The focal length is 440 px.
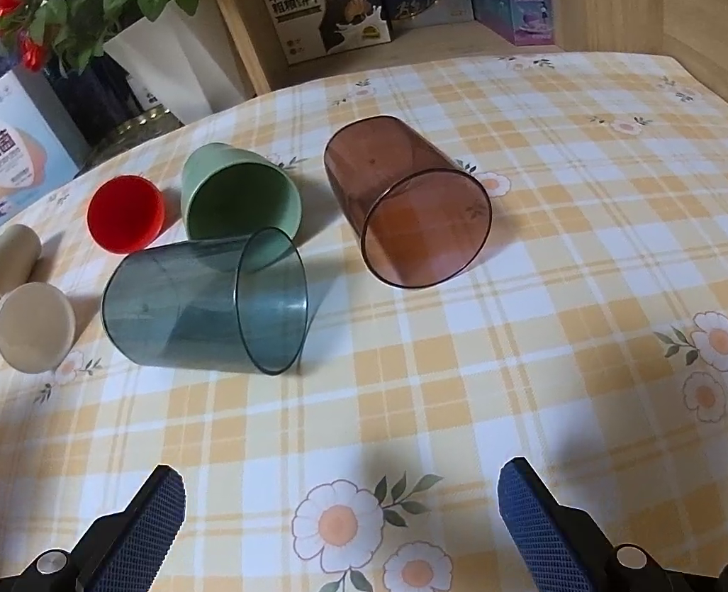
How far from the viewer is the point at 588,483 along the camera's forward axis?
149mm

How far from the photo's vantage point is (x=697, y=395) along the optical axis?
0.524 feet

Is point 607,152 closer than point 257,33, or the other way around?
point 607,152

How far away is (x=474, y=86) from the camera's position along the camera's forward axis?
405 mm

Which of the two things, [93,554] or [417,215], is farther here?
[417,215]

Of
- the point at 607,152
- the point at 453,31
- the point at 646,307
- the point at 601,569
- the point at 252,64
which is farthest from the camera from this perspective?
the point at 453,31

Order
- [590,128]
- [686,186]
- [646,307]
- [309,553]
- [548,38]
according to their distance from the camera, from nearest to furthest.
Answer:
[309,553]
[646,307]
[686,186]
[590,128]
[548,38]

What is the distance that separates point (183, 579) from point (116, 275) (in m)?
0.155

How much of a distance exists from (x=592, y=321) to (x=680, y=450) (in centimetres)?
7.8

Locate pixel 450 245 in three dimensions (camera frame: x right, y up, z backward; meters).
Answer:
(0.044, 0.026, -0.222)

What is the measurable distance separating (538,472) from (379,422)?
0.073 metres

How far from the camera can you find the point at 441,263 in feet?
0.748

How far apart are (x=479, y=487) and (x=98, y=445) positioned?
0.208 metres

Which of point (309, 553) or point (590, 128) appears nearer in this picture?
point (309, 553)

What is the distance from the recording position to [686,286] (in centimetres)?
20.0

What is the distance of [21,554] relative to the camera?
0.548 ft

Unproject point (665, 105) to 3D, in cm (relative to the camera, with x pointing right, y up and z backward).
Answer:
(30.6, 20.5, -33.9)

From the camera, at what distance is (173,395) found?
222 millimetres

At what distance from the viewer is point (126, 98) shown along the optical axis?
68.4cm

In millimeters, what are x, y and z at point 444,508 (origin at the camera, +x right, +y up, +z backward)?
(33, -83, -157)

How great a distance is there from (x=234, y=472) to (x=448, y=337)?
4.75 inches

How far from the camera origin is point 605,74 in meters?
0.397

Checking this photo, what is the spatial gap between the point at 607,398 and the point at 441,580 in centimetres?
10.6
